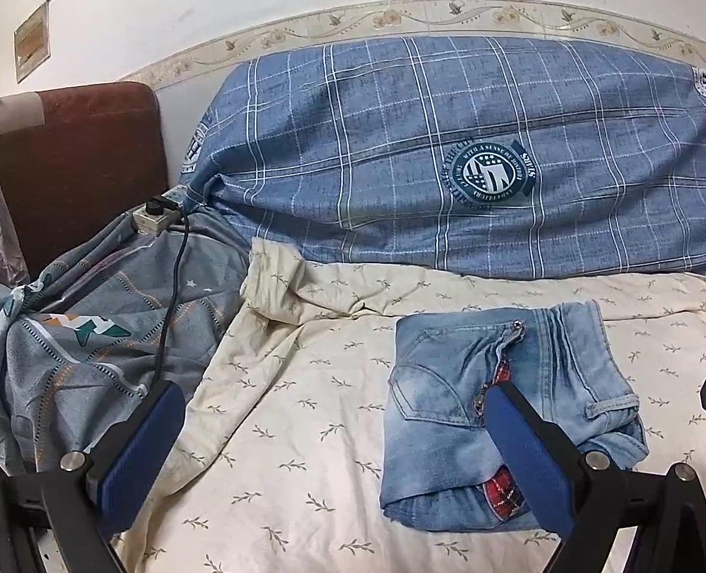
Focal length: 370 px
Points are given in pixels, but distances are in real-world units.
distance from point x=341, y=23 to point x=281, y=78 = 0.31 m
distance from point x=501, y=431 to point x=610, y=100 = 0.67 m
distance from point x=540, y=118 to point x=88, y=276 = 0.73 m
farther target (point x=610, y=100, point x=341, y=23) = point x=341, y=23
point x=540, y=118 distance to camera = 0.51 m
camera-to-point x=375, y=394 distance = 0.37 m
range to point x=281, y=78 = 0.60 m
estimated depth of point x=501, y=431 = 0.10 m
